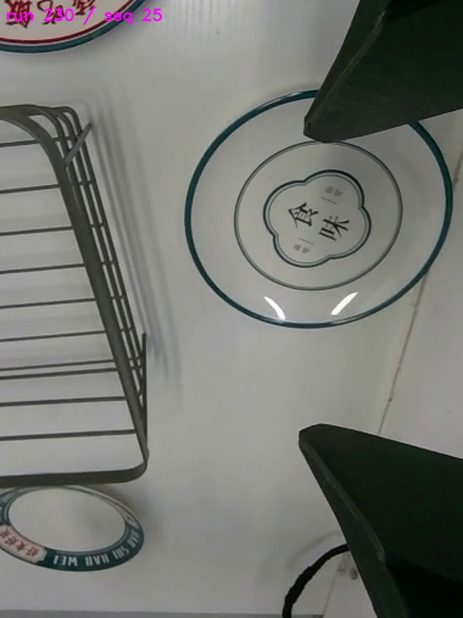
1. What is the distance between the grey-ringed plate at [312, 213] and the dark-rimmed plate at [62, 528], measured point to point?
48.0 cm
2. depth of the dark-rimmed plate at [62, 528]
58.0 cm
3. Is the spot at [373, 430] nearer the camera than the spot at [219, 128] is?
no
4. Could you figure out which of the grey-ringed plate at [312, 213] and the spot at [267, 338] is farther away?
the spot at [267, 338]
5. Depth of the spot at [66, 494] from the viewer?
53.9 cm
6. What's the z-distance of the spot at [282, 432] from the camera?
47.6 cm
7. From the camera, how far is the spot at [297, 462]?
50.5 cm
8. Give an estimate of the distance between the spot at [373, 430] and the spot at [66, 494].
33.7 cm
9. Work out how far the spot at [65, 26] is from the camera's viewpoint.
25.6 cm
